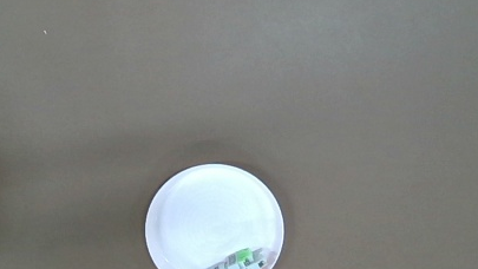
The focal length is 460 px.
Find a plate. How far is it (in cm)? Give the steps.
Location: (215, 210)
Edge pixels: (145, 230), (282, 230)
Apparent span = 282 - 145 = 137 px
Real span: about 18.3 cm
Distance = focal length * real span / apparent span = 460 * 18.3 / 137 = 61.4 cm
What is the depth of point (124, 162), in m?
0.61
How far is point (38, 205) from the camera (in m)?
0.62
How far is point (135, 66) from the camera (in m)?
0.60
